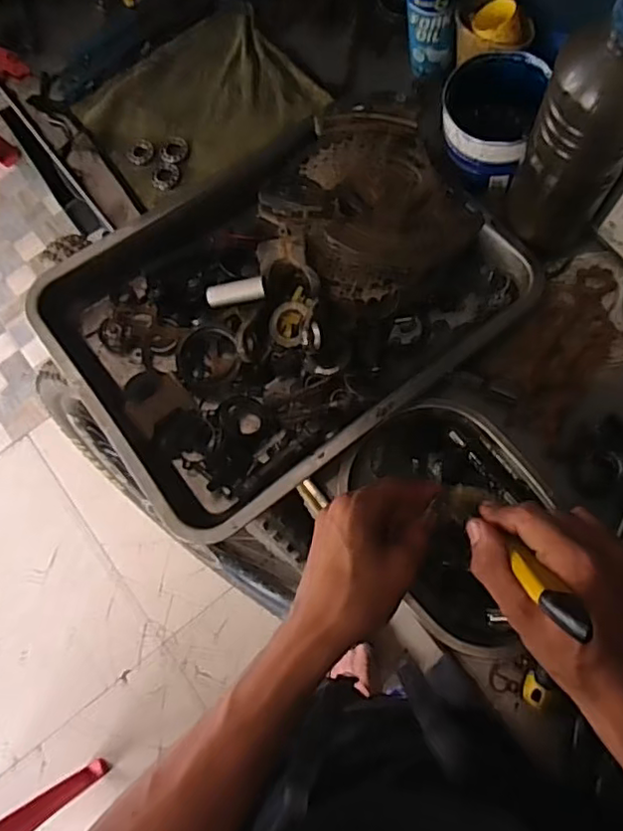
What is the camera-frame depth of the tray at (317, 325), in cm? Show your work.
Edge pixels: (106, 439), (466, 199)
True span across the line of sight ≈ 38.9 cm
Apparent span = sqrt((466 - 106)^2 + (439 - 199)^2) = 433 px
Focal length ≈ 620 px
Distance = focal length * true span / apparent span = 620 * 38.9 / 433 = 55.7 cm
